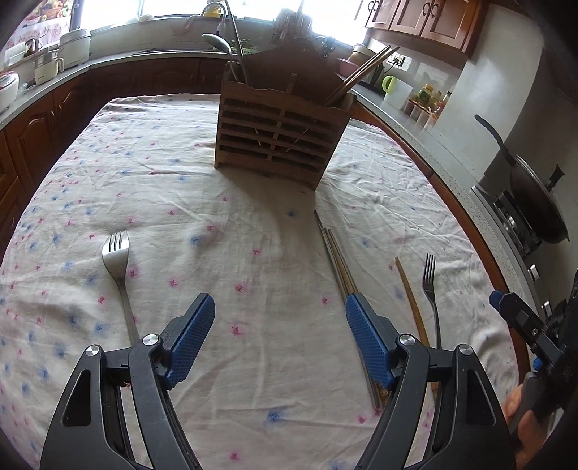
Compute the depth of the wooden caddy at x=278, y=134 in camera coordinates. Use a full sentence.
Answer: From the lens, the wooden caddy at x=278, y=134 is about 23.8 centimeters away.
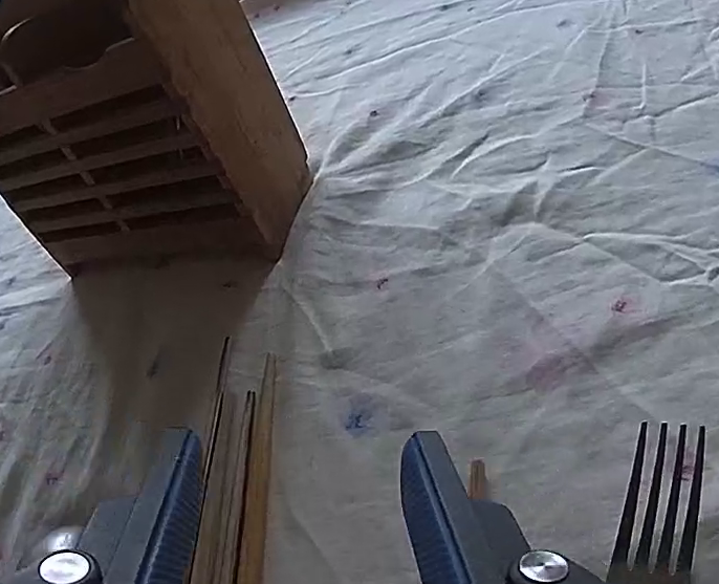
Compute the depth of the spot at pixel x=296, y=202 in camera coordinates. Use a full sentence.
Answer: From the lens, the spot at pixel x=296, y=202 is about 30.2 centimeters away.
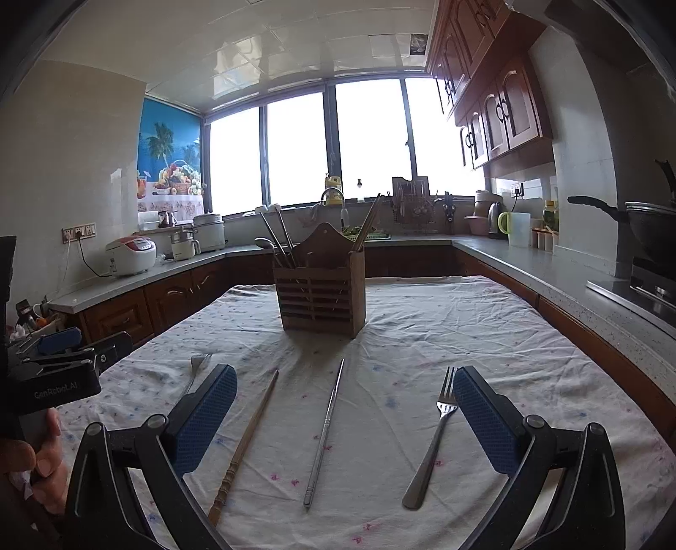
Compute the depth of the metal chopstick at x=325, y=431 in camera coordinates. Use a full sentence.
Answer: From the lens, the metal chopstick at x=325, y=431 is about 22.2 centimeters away.
